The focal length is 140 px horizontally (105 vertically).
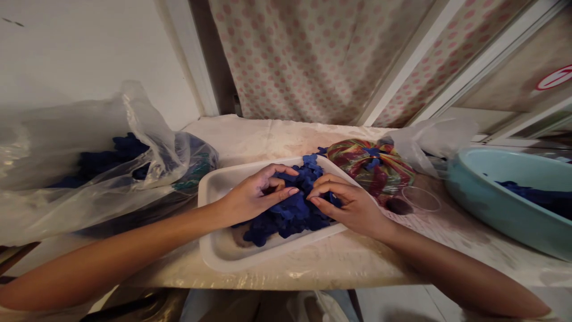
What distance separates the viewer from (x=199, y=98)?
622 mm

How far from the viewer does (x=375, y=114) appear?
0.67 metres

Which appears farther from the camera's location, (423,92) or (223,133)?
(423,92)

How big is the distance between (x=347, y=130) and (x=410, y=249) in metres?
0.62

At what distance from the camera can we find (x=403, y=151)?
0.36 m

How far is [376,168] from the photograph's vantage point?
1.037ft

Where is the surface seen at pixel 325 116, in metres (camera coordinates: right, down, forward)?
(0.275, -0.362, 0.845)

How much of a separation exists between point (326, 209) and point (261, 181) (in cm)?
9.1

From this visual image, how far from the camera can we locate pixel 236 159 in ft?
1.38

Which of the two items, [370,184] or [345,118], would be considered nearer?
[370,184]

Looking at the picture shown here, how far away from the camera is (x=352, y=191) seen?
174 millimetres

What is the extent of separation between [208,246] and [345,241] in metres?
0.22

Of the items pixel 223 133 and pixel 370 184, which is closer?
pixel 370 184

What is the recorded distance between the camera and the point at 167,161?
0.729 feet

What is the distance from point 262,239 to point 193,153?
0.26 metres

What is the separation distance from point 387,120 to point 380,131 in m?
0.26

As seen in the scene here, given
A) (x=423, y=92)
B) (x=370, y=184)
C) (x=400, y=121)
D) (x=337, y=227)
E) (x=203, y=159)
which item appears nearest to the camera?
(x=337, y=227)

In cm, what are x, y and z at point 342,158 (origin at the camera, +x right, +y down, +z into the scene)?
(15.2, -0.9, 34.0)

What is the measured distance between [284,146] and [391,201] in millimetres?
355

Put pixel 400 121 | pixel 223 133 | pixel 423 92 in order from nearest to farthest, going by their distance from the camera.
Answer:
1. pixel 223 133
2. pixel 423 92
3. pixel 400 121

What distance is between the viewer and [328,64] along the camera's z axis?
23.28 inches

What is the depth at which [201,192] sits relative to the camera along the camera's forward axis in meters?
0.24

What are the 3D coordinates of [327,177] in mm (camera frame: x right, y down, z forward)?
(69, 32, 205)
